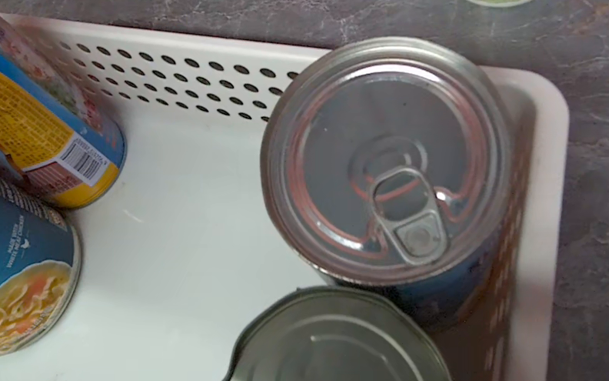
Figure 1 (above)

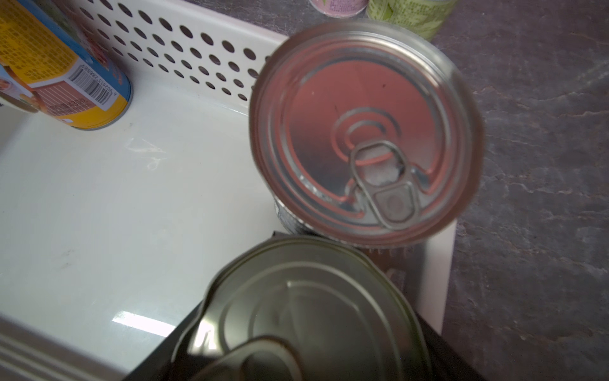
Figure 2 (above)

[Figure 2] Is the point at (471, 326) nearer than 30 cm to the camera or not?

Yes

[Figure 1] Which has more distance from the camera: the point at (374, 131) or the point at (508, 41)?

The point at (508, 41)

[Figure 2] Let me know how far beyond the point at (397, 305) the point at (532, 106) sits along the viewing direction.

About 15.1 cm

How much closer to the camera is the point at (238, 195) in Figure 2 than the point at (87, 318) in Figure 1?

12.4 cm

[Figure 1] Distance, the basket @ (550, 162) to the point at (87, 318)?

About 25.5 cm

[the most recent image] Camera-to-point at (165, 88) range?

About 20.0 cm

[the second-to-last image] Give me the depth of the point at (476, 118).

About 17.2 cm

